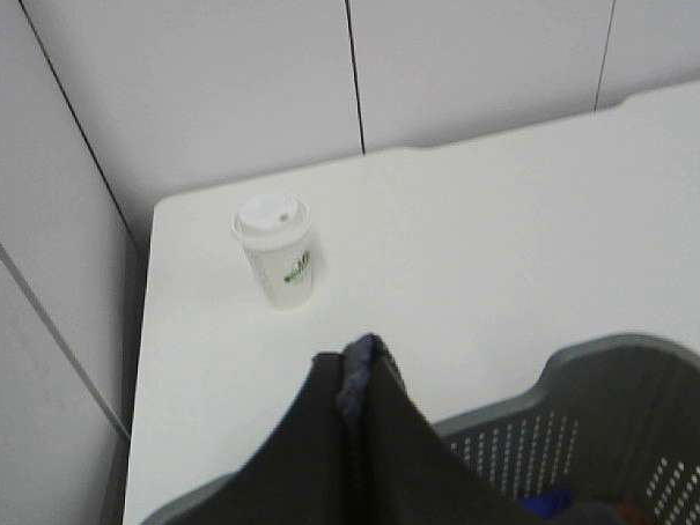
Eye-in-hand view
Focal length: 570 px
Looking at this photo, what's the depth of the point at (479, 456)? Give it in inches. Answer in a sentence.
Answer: From where the picture was taken, the point at (479, 456) is about 15.9 inches away.
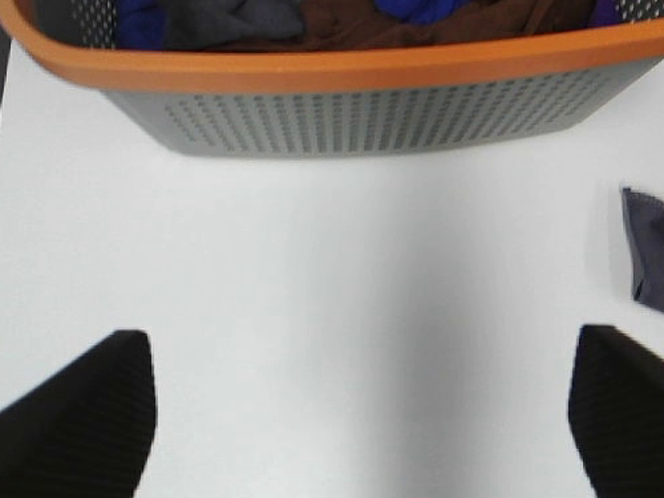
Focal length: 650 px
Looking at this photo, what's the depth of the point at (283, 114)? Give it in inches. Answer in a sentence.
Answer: From where the picture was taken, the point at (283, 114) is about 14.2 inches away.
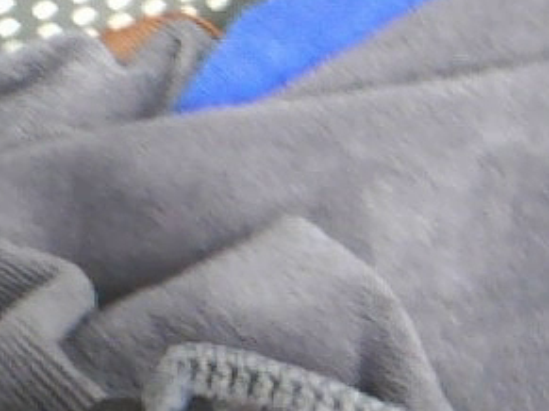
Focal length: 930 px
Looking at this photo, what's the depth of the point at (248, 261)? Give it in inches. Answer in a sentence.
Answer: From where the picture was taken, the point at (248, 261) is about 7.2 inches away.
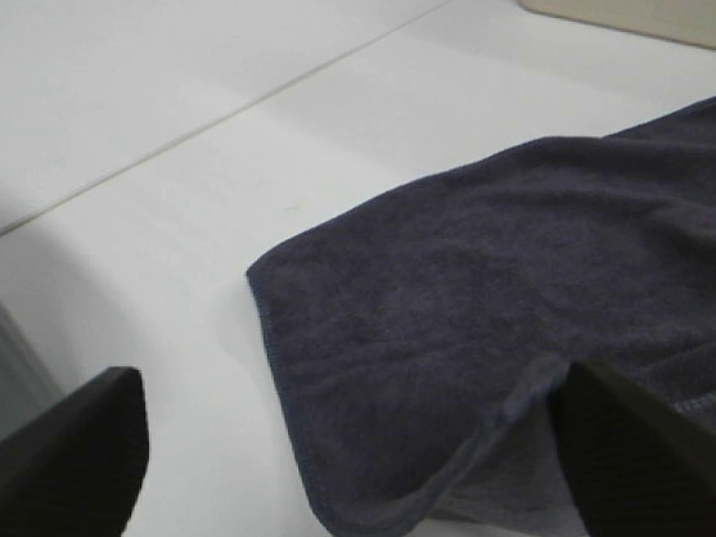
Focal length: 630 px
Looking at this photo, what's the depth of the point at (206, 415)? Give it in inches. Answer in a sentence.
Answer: From where the picture was taken, the point at (206, 415) is about 11.8 inches away.
